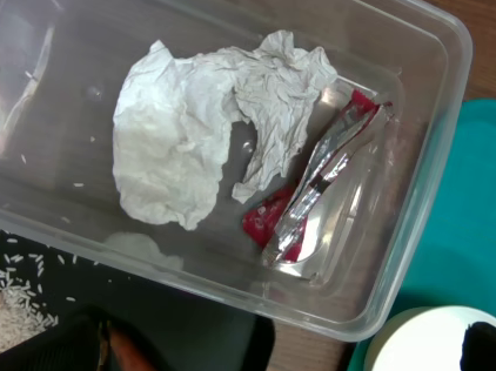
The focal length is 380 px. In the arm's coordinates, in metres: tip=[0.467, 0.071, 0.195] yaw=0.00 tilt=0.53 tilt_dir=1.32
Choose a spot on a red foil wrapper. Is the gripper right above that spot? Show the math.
Red foil wrapper: at (316, 183)
Spot straight below the gripper: (243, 260)
Offset right in the image: about 0.049 m
Offset up in the image: about 0.056 m
Image right, in the arm's axes = (cos(yaw), sin(yaw)) = (cos(0.00), sin(0.00)) = (1.000, 0.000)
Image up, in the arm's axes = (-sin(yaw), cos(yaw)) = (0.000, 1.000)
Move = offset right * image right + offset up * image up = 0.049 * (1.000, 0.000) + 0.056 * (0.000, 1.000) = (0.049, 0.056) m
New position = tip + move = (0.467, 0.071) + (0.049, 0.056) = (0.516, 0.127) m
Distance to move = sqrt(0.049^2 + 0.056^2) = 0.074 m
Lined up (within 0.02 m)? 0.074 >= 0.02, so no
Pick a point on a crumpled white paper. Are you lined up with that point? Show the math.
Crumpled white paper: at (205, 119)
Spot straight below the gripper: (243, 260)
Offset right in the image: about -0.029 m
Offset up in the image: about 0.100 m
Image right, in the arm's axes = (cos(yaw), sin(yaw)) = (cos(0.00), sin(0.00)) = (1.000, 0.000)
Image up, in the arm's axes = (-sin(yaw), cos(yaw)) = (0.000, 1.000)
Move = offset right * image right + offset up * image up = -0.029 * (1.000, 0.000) + 0.100 * (0.000, 1.000) = (-0.029, 0.100) m
New position = tip + move = (0.467, 0.071) + (-0.029, 0.100) = (0.438, 0.171) m
Distance to move = sqrt((-0.029)^2 + 0.100^2) = 0.104 m
Lined up (within 0.02 m)? 0.104 >= 0.02, so no
